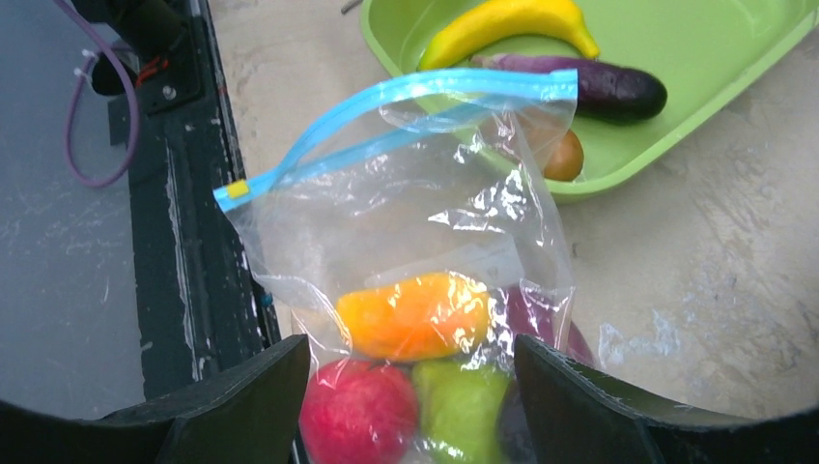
> If this image were projected onto a thin screen and watched from in front of the screen, would the purple eggplant at (621, 96) appear to the right or left of the red apple at (359, 406)?
right
> In a top-to-bottom list of what's in the photo, would the red apple at (359, 406) be placed after the purple eggplant at (621, 96)?
yes
> From the camera's view, the red apple at (359, 406) is on which side of the purple eggplant at (621, 96): left or right?
left
> Ranking the objects by how close they appear to the image's bottom edge, closest first, does the red apple at (359, 406) rank above the purple eggplant at (621, 96)?
yes
